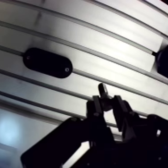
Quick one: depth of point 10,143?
38.4 cm
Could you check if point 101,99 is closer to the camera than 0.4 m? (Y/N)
Y
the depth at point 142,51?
36.6 cm
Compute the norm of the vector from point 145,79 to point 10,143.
36.6 cm
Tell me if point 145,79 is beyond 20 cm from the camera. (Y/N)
Y
